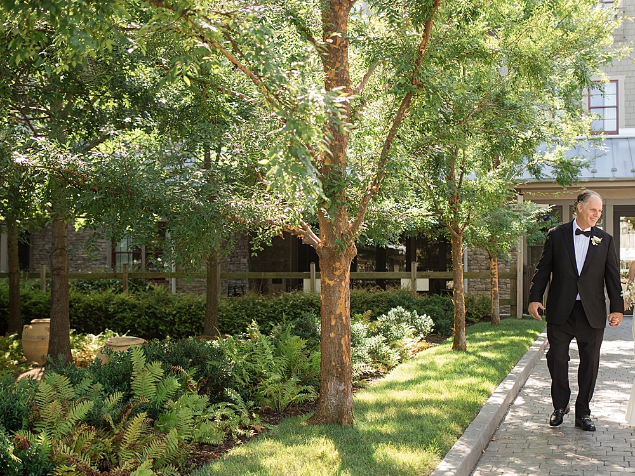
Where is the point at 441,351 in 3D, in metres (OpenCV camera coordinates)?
(2.02, 1.86, 11.53)

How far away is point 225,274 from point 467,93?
10.9 meters

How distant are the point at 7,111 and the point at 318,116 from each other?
4.74 metres

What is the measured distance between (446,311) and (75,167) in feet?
33.3

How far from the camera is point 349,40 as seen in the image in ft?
20.1

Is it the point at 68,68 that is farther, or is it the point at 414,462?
the point at 68,68

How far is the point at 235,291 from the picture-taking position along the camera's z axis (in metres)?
19.5

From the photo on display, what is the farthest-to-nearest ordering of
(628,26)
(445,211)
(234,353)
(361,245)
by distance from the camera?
(628,26)
(361,245)
(445,211)
(234,353)

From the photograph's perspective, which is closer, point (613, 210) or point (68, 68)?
point (68, 68)

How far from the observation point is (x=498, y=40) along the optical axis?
9.11 metres

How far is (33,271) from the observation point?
71.9 ft

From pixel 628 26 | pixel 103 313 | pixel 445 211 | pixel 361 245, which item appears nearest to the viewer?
pixel 445 211

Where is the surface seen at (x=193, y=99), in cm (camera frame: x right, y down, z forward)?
(-133, -150, 797)

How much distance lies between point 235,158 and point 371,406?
2.93m

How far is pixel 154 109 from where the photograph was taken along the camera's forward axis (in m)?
8.29

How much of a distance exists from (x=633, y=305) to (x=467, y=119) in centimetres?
244

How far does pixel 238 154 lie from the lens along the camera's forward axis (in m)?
7.48

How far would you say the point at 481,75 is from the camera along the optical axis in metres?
8.14

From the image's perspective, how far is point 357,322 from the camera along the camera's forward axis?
12072mm

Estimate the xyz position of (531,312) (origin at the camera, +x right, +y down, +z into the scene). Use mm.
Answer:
(2049, 712, 6681)

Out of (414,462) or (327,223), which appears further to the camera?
(327,223)

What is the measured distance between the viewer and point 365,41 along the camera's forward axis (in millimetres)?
6343

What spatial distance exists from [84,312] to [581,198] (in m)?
11.1
